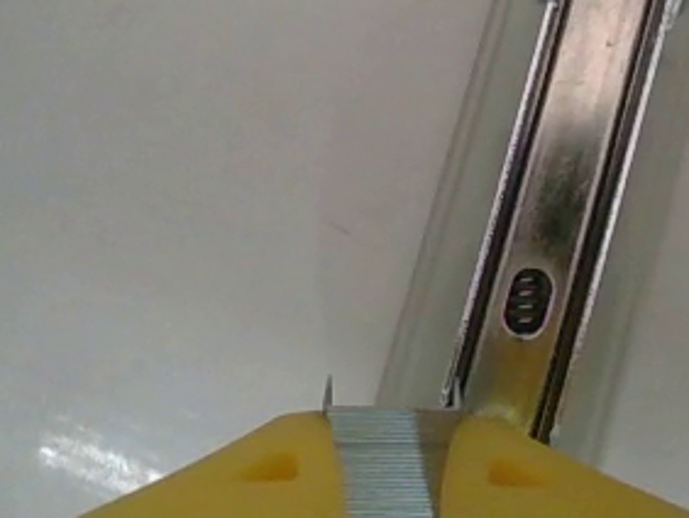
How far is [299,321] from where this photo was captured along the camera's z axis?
6.41 inches

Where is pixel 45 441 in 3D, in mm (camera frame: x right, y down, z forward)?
(-52, 31, 175)

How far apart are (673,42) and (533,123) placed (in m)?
0.037

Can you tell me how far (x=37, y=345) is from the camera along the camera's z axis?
174mm

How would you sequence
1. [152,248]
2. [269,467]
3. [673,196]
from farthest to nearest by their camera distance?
[152,248] → [673,196] → [269,467]

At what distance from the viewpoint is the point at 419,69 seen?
0.155m

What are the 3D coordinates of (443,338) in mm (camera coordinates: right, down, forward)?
(16, 12, 157)

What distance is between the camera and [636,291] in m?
0.150

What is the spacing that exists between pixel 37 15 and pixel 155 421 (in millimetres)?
74

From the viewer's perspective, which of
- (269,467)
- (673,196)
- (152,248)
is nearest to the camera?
(269,467)

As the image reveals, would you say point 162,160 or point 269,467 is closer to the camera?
point 269,467

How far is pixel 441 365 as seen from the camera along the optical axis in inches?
6.22

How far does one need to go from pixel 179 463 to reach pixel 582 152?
3.51 inches

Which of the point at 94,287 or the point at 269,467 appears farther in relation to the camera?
the point at 94,287

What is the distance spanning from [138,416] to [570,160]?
0.294 feet

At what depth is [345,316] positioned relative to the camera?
0.161m

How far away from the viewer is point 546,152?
4.85 inches

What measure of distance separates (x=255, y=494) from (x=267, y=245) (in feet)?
0.285

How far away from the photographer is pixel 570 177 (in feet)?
0.403

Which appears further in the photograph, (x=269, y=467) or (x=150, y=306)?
(x=150, y=306)

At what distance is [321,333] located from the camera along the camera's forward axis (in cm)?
16.2

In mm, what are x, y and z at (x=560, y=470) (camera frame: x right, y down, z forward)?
(18, 17, 82)
